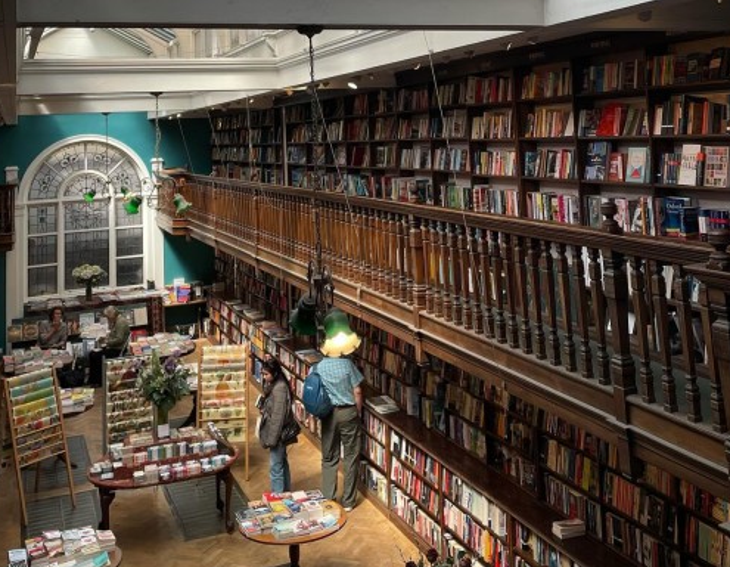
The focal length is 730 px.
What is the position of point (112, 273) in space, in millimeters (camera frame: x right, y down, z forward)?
(-5110, -196, 14817)

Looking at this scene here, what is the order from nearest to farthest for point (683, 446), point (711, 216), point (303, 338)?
1. point (683, 446)
2. point (711, 216)
3. point (303, 338)

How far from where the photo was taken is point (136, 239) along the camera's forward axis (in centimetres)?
1497

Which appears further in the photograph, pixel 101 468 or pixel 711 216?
pixel 101 468

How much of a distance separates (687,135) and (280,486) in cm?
513

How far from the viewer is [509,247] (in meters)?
3.71

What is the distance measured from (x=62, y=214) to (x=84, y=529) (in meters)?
9.93

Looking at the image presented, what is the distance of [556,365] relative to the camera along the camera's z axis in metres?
3.45

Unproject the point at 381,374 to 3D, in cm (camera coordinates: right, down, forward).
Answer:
(17, 96, 772)

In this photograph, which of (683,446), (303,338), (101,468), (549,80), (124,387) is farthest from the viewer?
(303,338)

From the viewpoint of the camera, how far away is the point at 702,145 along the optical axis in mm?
4237

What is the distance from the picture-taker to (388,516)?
706 centimetres

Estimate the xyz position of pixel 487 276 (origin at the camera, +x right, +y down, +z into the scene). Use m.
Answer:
(0.66, -0.04, 3.94)

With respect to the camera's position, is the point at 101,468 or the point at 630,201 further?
the point at 101,468

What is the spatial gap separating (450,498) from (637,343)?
336 centimetres

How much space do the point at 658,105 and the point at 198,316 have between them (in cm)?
1198

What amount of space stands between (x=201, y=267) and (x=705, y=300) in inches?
535

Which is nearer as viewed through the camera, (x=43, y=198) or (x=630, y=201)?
(x=630, y=201)

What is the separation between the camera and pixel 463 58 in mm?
6077

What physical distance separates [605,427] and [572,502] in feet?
6.73

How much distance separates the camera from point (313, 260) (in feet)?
21.0

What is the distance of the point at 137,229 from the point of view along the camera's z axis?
1492cm

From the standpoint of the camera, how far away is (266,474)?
27.3ft
